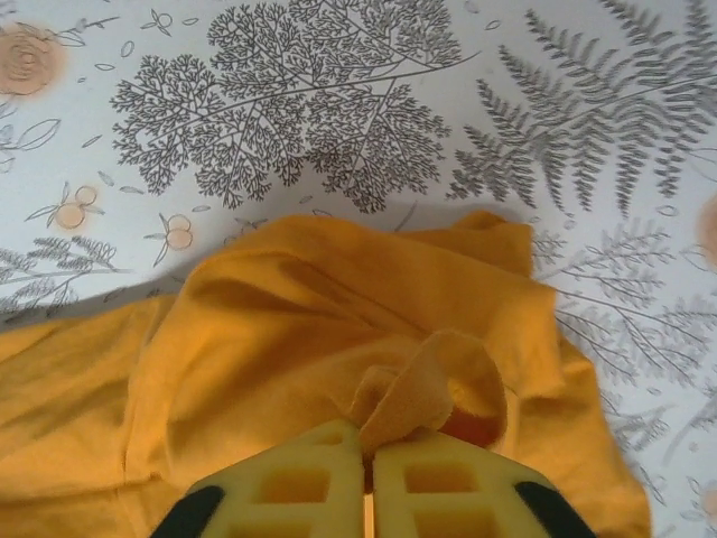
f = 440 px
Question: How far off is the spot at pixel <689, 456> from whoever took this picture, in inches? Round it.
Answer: approximately 8 in

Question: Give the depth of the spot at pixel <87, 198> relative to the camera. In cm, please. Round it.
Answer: approximately 19 cm

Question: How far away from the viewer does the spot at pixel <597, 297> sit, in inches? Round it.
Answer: approximately 8 in

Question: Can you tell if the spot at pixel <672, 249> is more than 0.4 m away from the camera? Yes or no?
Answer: no

